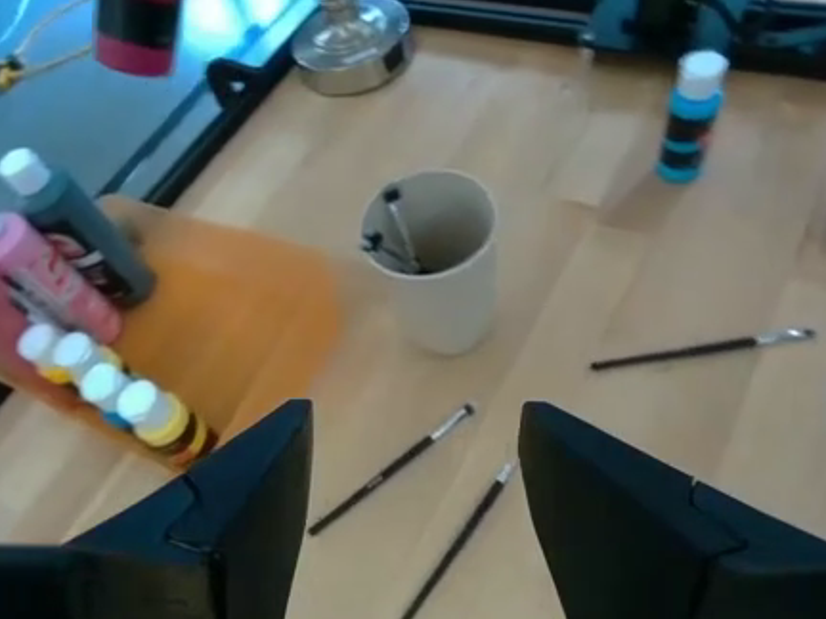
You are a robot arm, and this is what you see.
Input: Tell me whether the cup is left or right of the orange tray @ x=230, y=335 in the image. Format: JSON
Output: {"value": "right"}
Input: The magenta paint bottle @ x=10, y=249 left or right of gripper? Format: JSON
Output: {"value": "left"}
